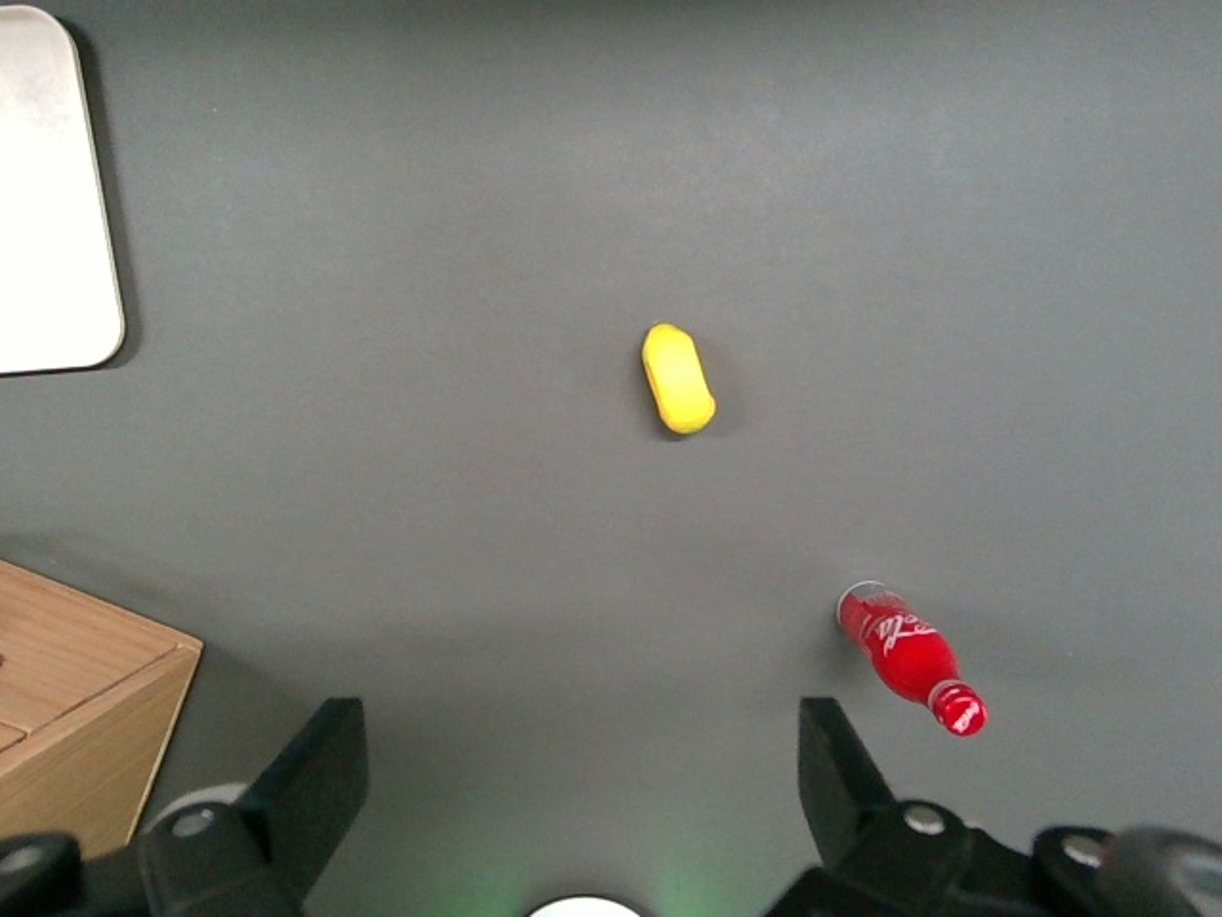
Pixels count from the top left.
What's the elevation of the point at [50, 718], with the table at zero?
It's 138 mm up.
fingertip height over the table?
The tips are 448 mm up.
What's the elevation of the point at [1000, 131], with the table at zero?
Its height is 0 mm.
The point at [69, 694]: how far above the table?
It's 113 mm up.
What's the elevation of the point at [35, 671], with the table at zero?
Its height is 102 mm.
